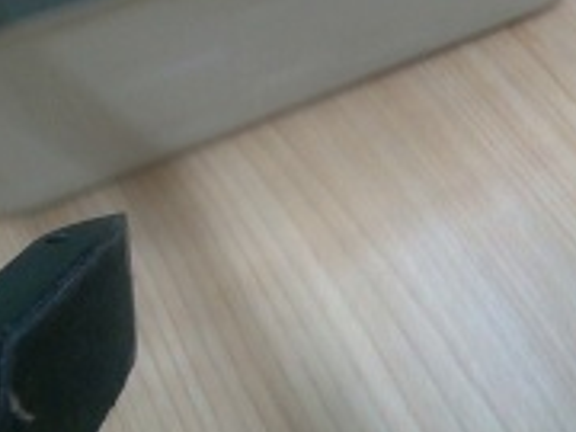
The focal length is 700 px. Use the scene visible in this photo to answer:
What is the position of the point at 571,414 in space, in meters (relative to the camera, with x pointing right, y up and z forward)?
(0.074, -0.052, 0.175)

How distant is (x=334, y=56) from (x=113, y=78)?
74 mm

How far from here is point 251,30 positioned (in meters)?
0.208

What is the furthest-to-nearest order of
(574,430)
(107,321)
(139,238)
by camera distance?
(139,238) > (574,430) > (107,321)

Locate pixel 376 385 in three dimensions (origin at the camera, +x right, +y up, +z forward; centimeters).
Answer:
(2.4, -4.6, 18.6)

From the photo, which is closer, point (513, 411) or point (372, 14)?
point (513, 411)

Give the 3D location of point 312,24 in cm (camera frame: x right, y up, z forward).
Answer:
(0.8, 5.9, 21.6)

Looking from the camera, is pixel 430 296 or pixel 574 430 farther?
pixel 430 296

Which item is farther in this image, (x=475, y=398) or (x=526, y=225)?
(x=526, y=225)

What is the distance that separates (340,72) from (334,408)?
11.6 cm

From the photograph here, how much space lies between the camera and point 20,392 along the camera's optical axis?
0.067 metres

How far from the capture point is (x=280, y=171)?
233 millimetres

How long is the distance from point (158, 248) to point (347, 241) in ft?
0.193

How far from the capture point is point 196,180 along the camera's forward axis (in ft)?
0.768

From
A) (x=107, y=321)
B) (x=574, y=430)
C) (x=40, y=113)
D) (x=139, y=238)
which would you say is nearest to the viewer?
(x=107, y=321)

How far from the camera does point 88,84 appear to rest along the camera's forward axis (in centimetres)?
19.8

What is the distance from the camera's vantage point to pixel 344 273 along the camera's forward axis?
207mm

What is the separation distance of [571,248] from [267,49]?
0.111 metres

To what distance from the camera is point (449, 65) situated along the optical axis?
0.255m

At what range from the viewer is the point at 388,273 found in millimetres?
206

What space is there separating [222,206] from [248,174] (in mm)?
15

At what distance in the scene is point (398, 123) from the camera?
241 mm

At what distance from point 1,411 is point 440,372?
0.141 meters
